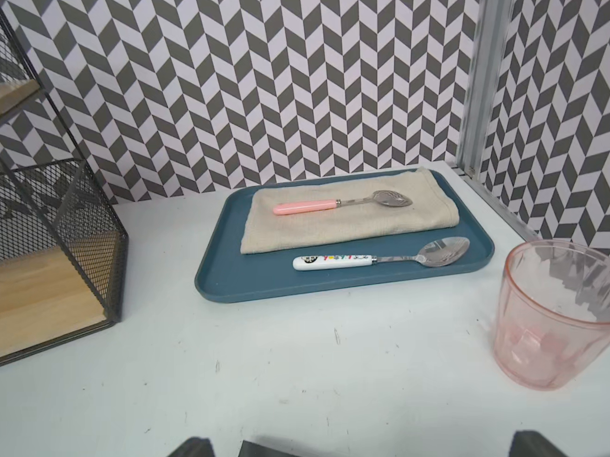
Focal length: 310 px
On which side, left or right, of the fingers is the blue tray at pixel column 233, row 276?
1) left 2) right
1
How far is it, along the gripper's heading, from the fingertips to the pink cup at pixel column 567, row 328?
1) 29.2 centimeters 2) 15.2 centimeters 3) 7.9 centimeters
3
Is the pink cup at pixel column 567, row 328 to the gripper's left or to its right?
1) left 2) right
2
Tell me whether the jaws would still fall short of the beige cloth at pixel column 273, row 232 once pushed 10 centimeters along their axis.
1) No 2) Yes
2
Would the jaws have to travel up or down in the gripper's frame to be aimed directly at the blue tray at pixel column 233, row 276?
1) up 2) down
2
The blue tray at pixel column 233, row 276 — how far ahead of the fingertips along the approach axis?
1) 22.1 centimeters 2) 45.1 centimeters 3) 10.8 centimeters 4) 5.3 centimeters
1
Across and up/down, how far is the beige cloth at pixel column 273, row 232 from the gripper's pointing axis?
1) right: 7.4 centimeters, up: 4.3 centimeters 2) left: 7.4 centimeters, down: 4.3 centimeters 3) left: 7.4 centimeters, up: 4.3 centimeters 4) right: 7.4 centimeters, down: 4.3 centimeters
2
